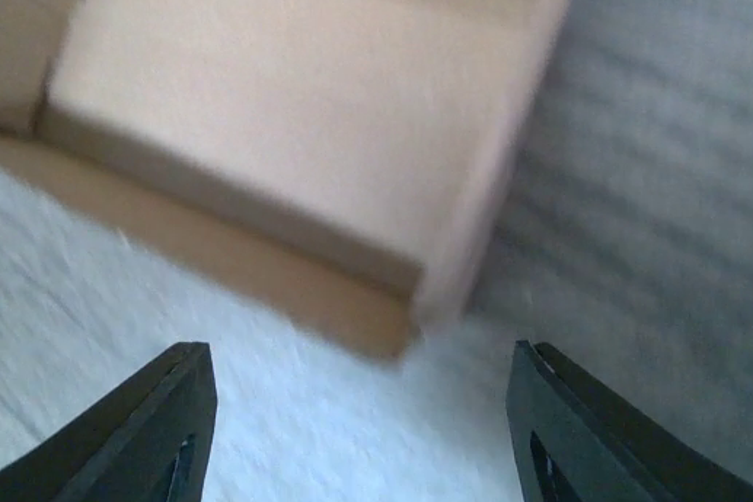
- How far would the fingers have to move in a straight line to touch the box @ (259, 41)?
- Something like 131mm.
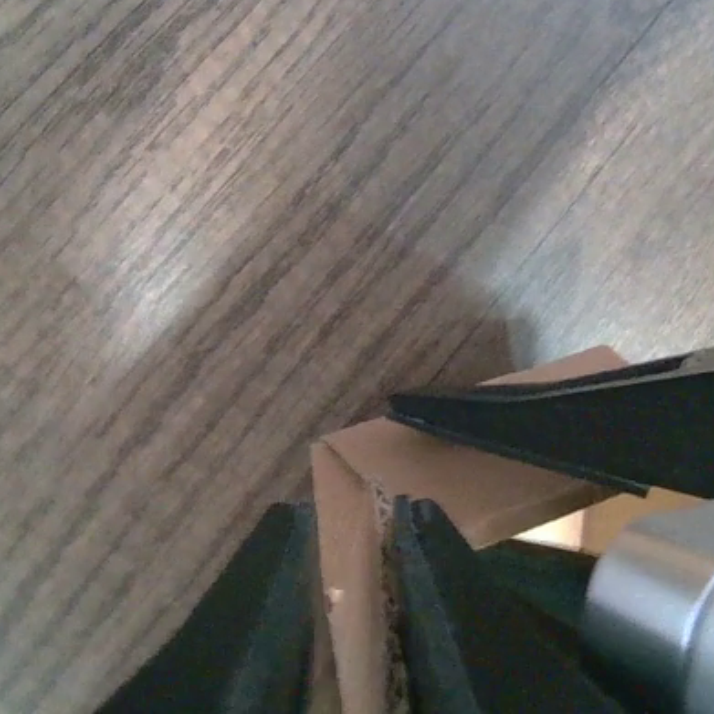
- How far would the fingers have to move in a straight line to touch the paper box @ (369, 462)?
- Something like 71mm.
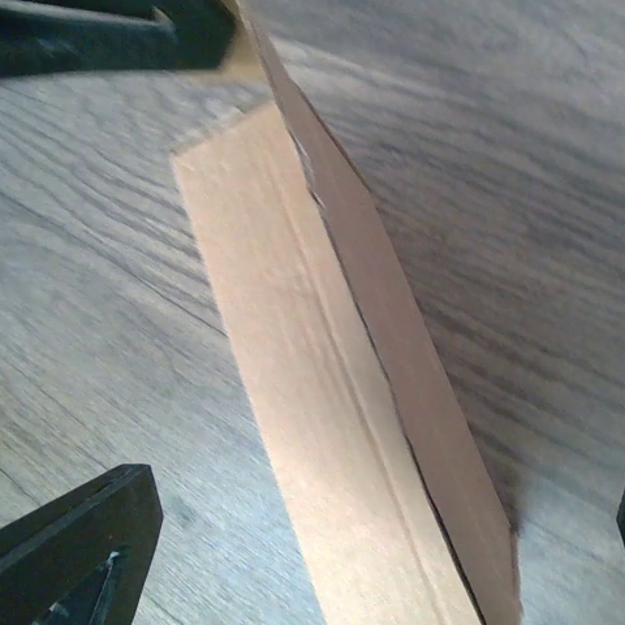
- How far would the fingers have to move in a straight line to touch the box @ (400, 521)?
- Something like 47mm.
